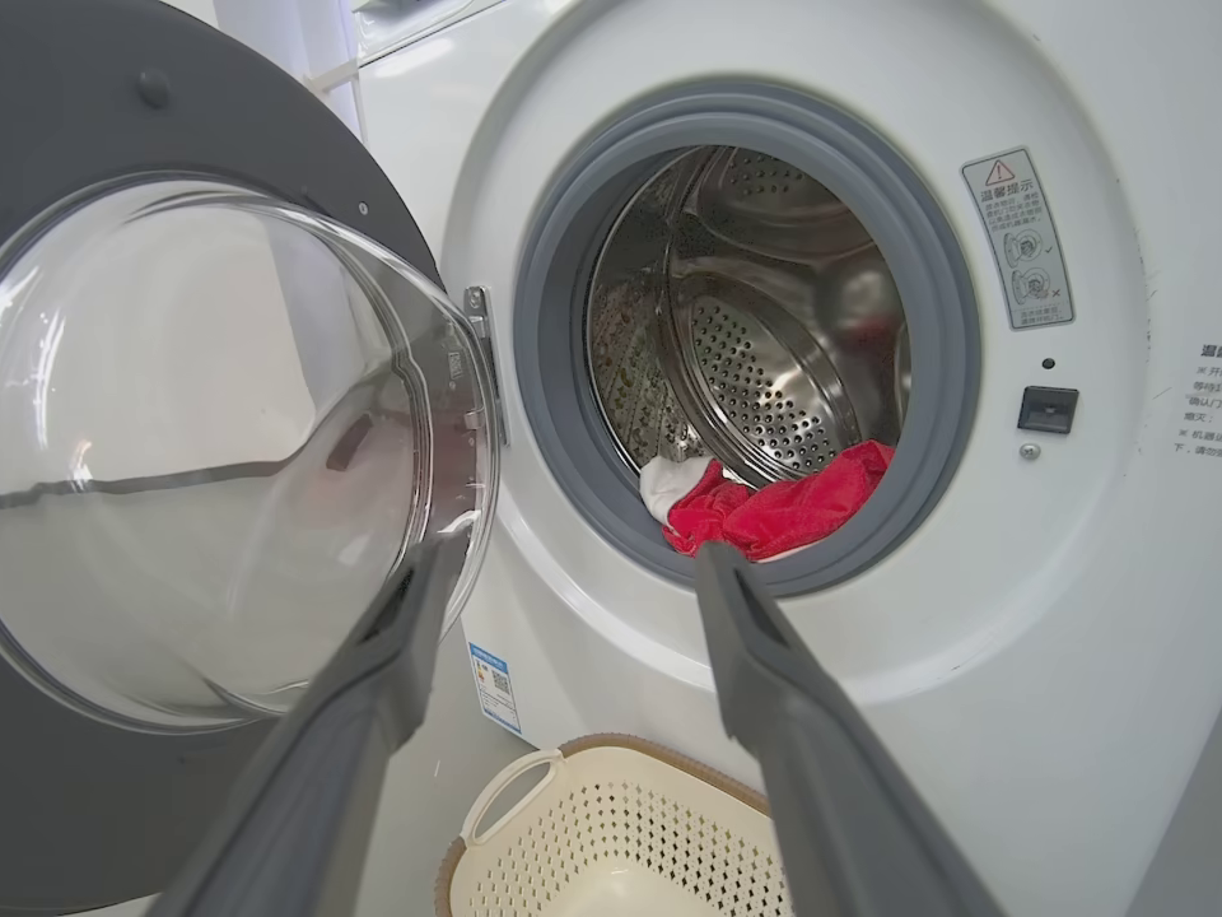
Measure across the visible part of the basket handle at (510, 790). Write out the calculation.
Actual span ~ 10.5 cm
Opposite edges: (463, 838), (552, 749)
Span in the image = sqrt((552 - 463)**2 + (838 - 749)**2) = 126 px
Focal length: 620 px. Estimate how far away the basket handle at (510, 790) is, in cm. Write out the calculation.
Depth = focal length * actual span / span in the image = 620 * 10.5 / 126 = 51.7 cm
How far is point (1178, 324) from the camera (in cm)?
24.3
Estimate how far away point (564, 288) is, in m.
0.516
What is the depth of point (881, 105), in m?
0.301
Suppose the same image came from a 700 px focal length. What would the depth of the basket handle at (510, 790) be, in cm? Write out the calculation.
Depth = focal length * actual span / span in the image = 700 * 10.5 / 126 = 58.3 cm
